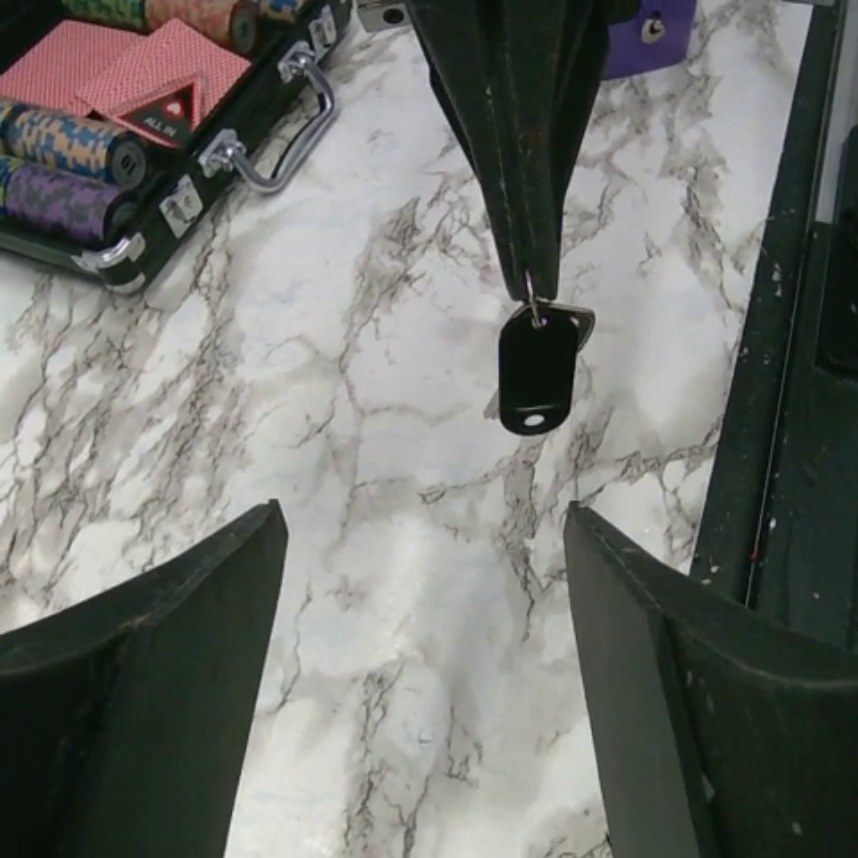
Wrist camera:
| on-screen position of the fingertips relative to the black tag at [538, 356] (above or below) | Below |
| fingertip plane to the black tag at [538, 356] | 6.0cm |
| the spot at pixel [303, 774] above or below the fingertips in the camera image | Below |
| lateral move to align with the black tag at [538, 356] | Right 3.0cm |
